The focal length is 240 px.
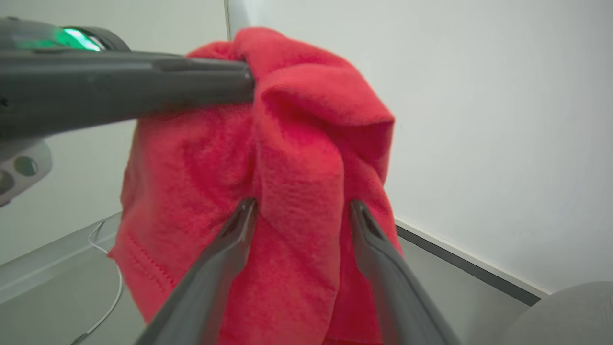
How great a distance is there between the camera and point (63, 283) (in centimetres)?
53.1

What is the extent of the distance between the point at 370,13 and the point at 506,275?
0.79 m

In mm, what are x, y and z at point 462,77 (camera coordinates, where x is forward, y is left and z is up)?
(522, -361, 259)

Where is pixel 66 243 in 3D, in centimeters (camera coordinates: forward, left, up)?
(58.0, 62.3, -14.0)

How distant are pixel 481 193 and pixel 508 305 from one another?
1.024 ft

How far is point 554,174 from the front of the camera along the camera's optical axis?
0.47 m

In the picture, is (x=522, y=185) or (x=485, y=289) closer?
(x=522, y=185)

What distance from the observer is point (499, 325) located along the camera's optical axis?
0.55 meters

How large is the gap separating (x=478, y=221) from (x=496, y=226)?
4.2 cm

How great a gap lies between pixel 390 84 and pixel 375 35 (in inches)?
5.26

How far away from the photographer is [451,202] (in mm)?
654

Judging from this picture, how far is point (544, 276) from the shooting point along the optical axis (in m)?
0.55

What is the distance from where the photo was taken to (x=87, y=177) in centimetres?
59.3

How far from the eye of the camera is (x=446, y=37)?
0.51 metres

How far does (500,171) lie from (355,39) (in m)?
0.52

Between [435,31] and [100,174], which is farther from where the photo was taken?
[100,174]

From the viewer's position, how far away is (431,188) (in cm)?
68.2

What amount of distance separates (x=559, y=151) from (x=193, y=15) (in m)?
0.95

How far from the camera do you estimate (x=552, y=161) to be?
0.46 m

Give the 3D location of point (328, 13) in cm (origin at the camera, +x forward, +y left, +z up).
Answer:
(69.0, -7.0, 53.3)
